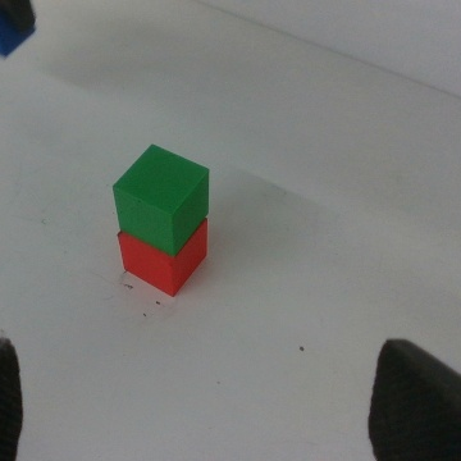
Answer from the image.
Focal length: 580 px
the green cube at (161, 187) side-to-side offset from the fingertips (centimetres; positive means right) ... -0.9
approach-axis distance from fingertips to the green cube at (161, 187) (centimetres) ... 28.4
